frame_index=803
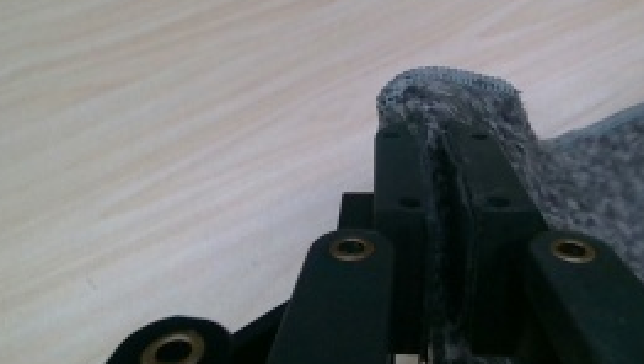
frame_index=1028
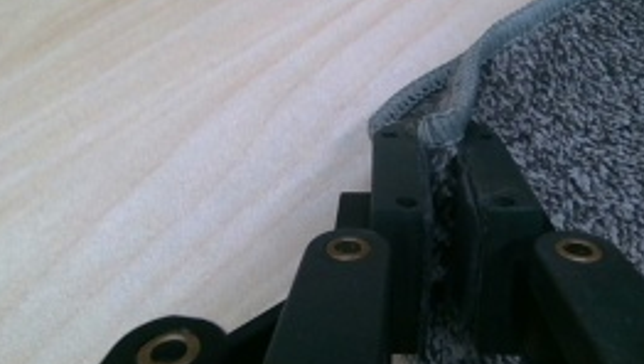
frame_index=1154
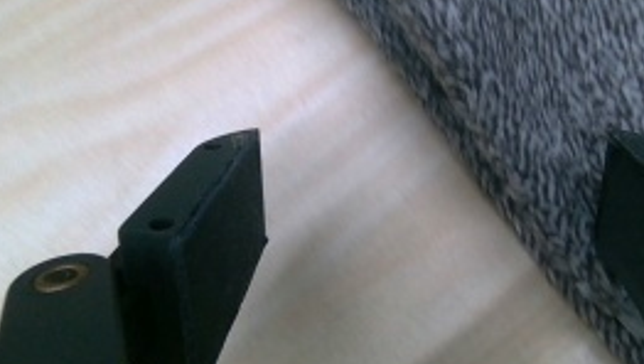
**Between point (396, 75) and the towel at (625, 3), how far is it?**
About 5 centimeters.

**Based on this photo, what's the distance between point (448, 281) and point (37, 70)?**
About 11 centimeters.

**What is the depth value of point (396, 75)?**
About 13 centimeters.

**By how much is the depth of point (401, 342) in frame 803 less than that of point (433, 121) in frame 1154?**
4 centimeters.

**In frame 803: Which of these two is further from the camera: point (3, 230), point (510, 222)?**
Point (3, 230).

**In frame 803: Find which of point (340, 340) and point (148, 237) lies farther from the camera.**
Point (148, 237).

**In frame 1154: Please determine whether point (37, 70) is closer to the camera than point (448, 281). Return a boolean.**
False

